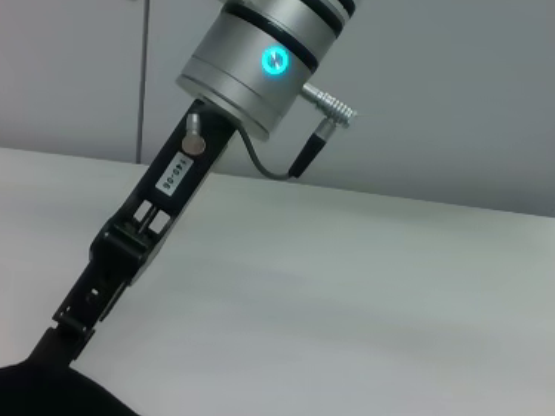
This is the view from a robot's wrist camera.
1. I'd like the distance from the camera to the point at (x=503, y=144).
0.80 m
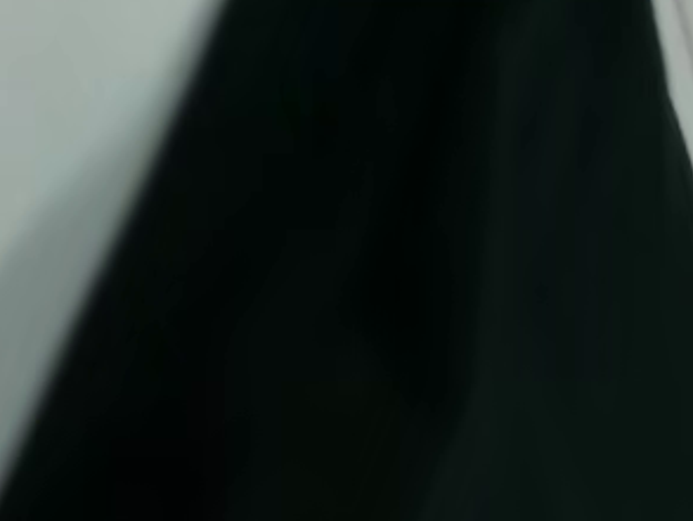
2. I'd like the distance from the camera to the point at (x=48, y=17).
0.19 m
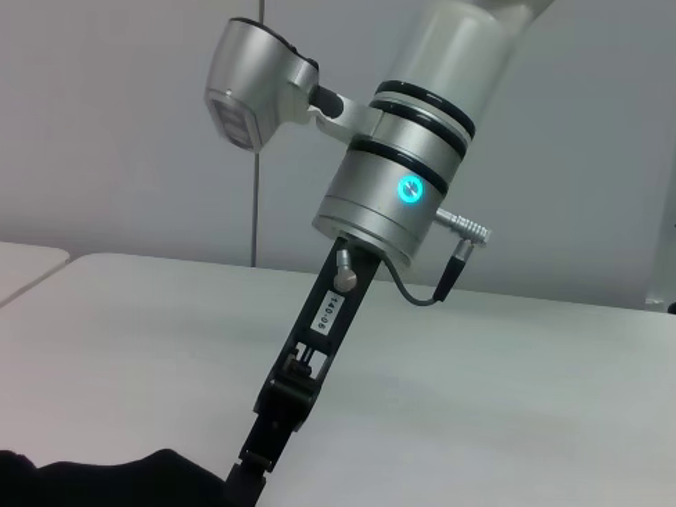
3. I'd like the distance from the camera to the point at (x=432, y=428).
0.53 m
